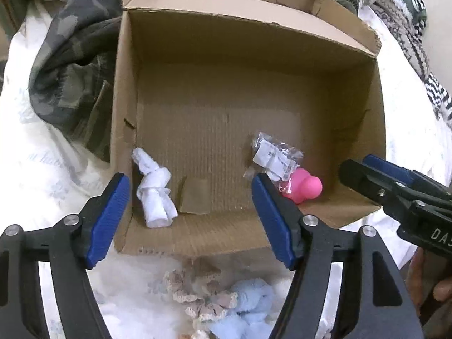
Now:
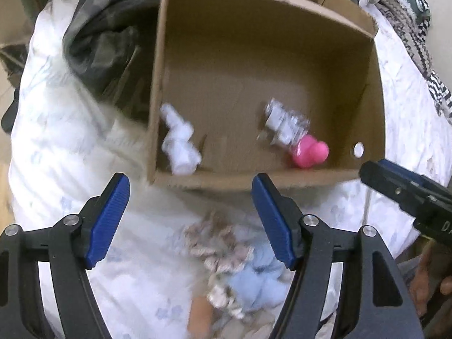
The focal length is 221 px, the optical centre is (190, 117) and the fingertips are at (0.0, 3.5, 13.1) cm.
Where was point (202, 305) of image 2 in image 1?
out of view
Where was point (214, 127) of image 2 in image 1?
[194, 167]
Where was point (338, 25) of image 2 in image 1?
[336, 44]
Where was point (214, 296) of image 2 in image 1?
[197, 338]
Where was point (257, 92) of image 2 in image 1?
[244, 123]
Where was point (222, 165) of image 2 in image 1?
[204, 208]
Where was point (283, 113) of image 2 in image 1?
[273, 147]
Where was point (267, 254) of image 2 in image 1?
[252, 298]
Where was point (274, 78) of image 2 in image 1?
[264, 105]
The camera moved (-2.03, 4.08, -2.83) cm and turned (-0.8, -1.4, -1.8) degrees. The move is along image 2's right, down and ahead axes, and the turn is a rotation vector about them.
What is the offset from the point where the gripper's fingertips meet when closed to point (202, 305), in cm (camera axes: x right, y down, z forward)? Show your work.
Match in image 1: out of view, so can't triangulate
Estimated depth ~ 17.7 cm
Right of the camera ~ 1.3 cm
Down from the camera ~ 20.8 cm
From the fingertips = (right, down, depth) - fingertips = (1.3, 20.8, 17.7) - (0.0, 3.5, 13.1) = (1.3, 17.3, 4.6) cm
Would the fingertips close on that exact spot? no
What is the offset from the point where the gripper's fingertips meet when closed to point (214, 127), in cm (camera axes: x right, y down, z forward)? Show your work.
Match in image 1: (194, 167)
Lens distortion: small
Corrected for the turn = (194, 167) rotated by (0.8, 1.4, 1.8) degrees = (198, 164)
Parallax in y = 164 - 127 = 37 px
Pixels from centre = 164 - 117 = 47 px
Depth = (focal length * move down - pixels from centre * move ahead) / parallax = (221 * 4.08 - 47 * (-2.83)) / 37 = (901.68 - (-133.01)) / 37 = 1034.69 / 37 = 28.0 cm
Right of the camera = (x - centre x) * depth / focal length = (214 - 190) * 28.0 / 221 = 3.0 cm
Down from the camera = (y - centre y) * depth / focal length = (127 - 117) * 28.0 / 221 = 1.3 cm
From the fingertips = (right, down, depth) - fingertips = (3.0, 1.3, 28.0) - (0.0, 3.5, 13.1) = (3.0, -2.2, 14.9) cm
Would the fingertips close on that exact spot? no
